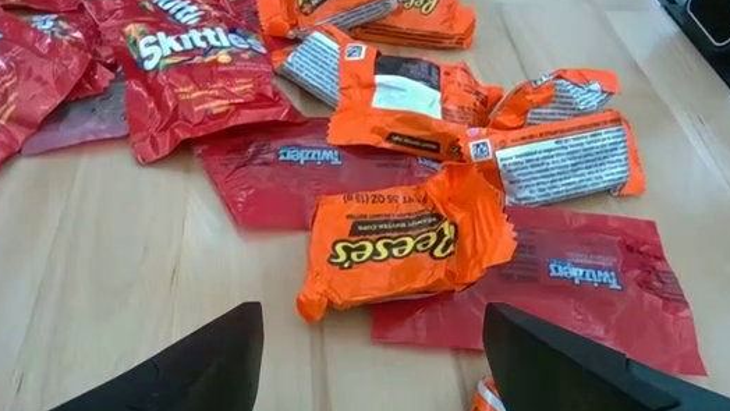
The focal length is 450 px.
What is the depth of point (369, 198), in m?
0.166
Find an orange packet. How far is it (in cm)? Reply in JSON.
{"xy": [407, 241], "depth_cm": 15.6}
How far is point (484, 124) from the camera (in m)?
0.194
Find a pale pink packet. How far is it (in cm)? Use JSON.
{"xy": [88, 120], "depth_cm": 19.3}
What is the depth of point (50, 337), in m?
0.147
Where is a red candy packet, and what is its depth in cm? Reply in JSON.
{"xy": [273, 165], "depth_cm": 18.2}
